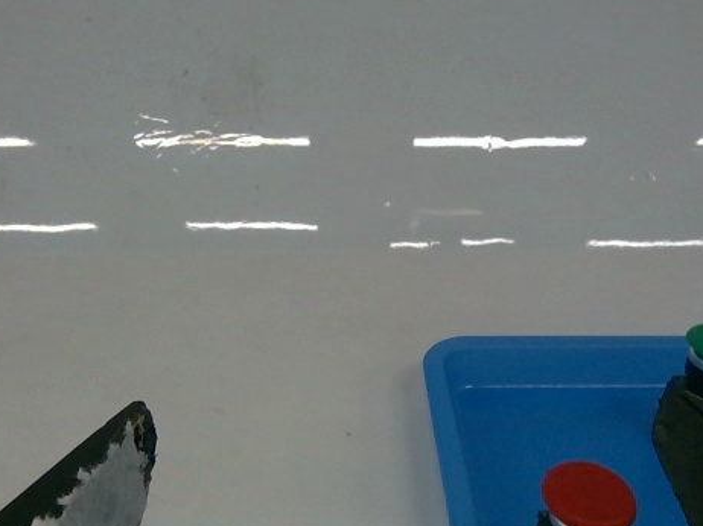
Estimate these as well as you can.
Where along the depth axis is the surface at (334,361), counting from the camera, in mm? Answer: 466 millimeters.
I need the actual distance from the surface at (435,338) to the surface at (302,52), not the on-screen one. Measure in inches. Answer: 12.7 inches.
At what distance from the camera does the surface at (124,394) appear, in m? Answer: 0.431 meters.
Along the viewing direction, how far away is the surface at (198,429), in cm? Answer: 40.1 centimeters.
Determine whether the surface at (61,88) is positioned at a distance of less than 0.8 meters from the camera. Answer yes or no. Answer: Yes.
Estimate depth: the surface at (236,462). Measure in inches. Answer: 14.7 inches.
